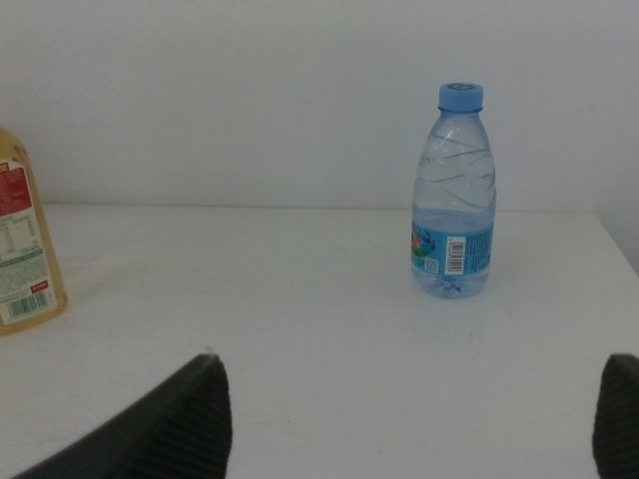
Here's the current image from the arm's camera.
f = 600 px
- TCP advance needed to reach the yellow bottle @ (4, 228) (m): 0.284
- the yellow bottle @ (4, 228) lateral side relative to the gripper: left
